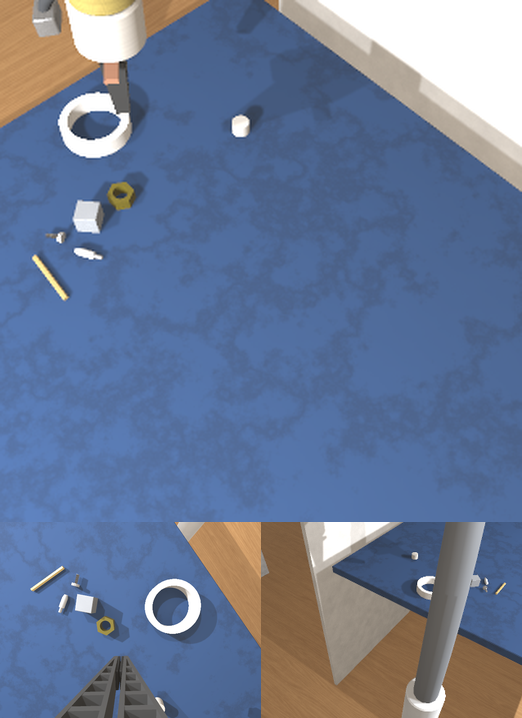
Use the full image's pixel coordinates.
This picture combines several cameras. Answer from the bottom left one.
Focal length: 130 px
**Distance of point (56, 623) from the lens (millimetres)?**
Roughly 263 millimetres

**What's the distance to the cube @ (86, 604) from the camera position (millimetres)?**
Roughly 228 millimetres

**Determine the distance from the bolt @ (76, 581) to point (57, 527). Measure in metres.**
Roughly 0.109 metres

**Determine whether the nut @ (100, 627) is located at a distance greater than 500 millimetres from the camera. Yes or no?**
No

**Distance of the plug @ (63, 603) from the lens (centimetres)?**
Roughly 24.9 centimetres

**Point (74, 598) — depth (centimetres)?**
Roughly 25.7 centimetres

